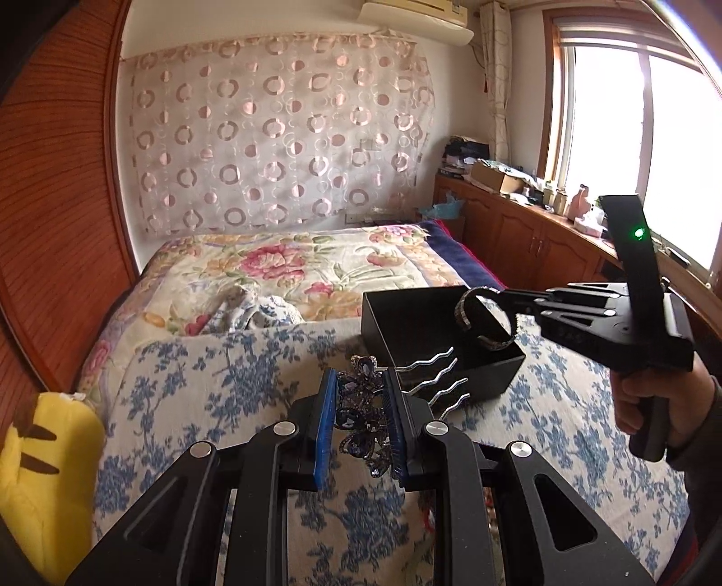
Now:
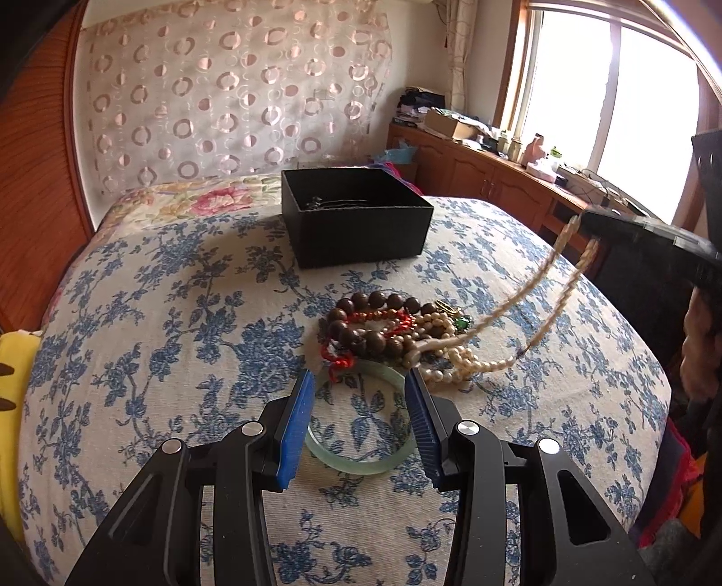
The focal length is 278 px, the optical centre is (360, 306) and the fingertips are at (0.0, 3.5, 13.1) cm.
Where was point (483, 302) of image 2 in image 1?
[557, 442]
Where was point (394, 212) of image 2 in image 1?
[489, 369]
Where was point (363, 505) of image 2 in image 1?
out of view
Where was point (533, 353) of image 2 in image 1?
[591, 488]
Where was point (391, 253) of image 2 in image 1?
[479, 398]
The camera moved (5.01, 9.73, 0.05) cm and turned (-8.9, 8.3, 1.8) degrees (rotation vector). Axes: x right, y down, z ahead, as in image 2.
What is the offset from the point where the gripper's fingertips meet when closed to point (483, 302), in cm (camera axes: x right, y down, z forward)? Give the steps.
In image 1: (557, 442)
Lens distortion: too large to triangulate
Depth by eye ~ 24.2 cm
Right of the camera ~ 11.5 cm
Down from the camera ~ -0.4 cm
Offset = (right, down, depth) - fingertips = (11.5, -0.4, 24.2) - (0.0, 3.5, 13.1) = (11.5, -3.9, 11.1) cm
Would the fingertips close on that exact spot? no
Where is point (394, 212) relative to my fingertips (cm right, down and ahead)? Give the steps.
In image 1: (489, 369)
Lens distortion: too large to triangulate
Depth by eye ~ 23.1 cm
Right of the camera ~ 2.9 cm
Down from the camera ~ -8.2 cm
Offset = (right, down, depth) - fingertips = (2.9, -8.2, 23.1) - (0.0, 3.5, 13.1) = (2.9, -11.7, 10.0) cm
Would the fingertips close on that exact spot? no
